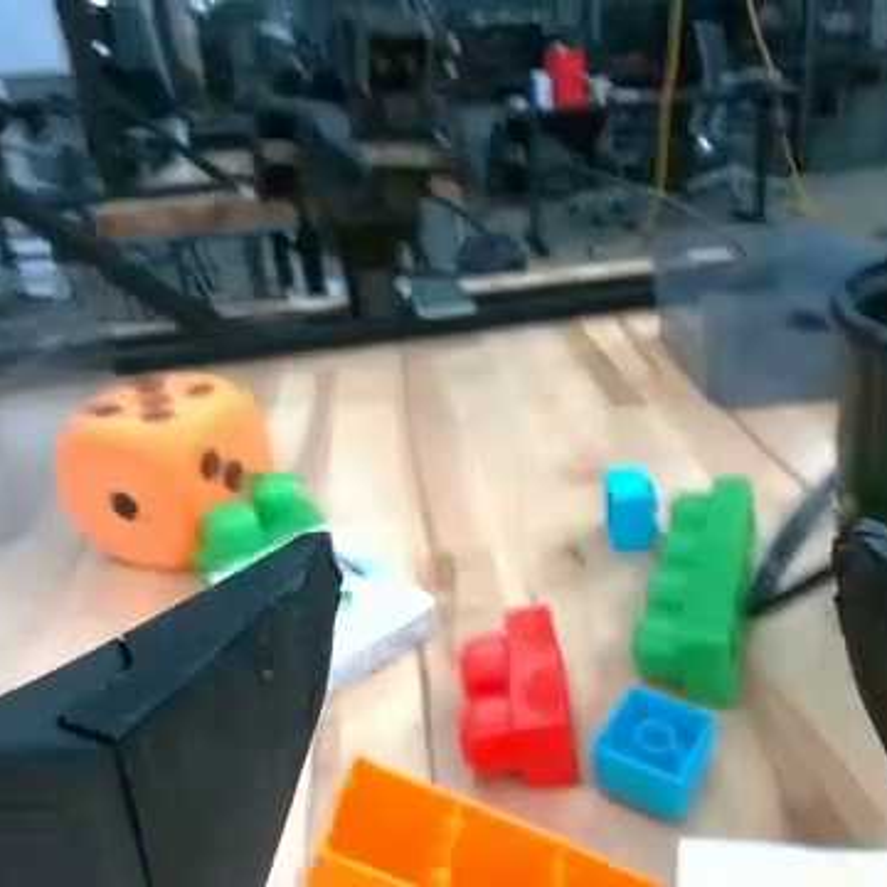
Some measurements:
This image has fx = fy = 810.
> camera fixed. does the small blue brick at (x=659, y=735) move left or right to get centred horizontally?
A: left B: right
A
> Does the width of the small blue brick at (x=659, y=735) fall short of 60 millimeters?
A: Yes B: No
A
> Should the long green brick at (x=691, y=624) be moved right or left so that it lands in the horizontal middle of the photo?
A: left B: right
A
